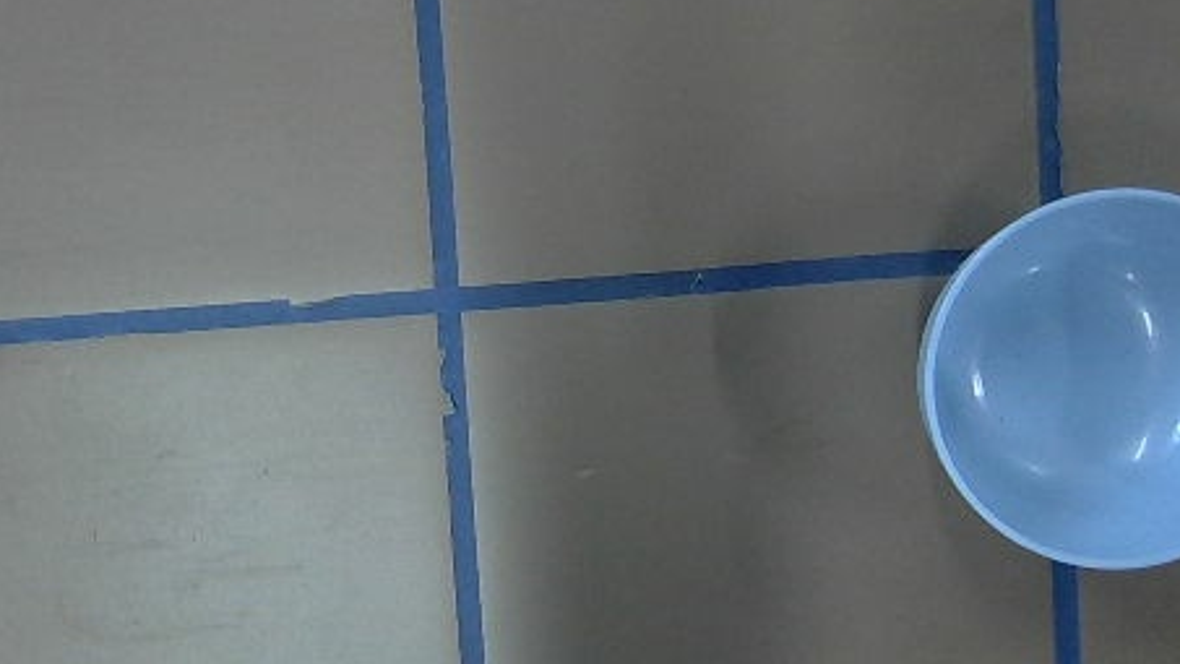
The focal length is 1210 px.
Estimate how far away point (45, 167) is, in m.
0.489
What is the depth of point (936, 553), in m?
0.487
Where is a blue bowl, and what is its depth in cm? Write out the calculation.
Pixel: (1095, 360)
Edge pixels: (1095, 191), (1095, 566)
Size in the image = 566 - 191 = 375 px
Physical size ≈ 13.3 cm
Depth = focal length · physical size / size in the image = 1210 · 13.3 / 375 = 42.9 cm
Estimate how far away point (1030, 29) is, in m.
0.473
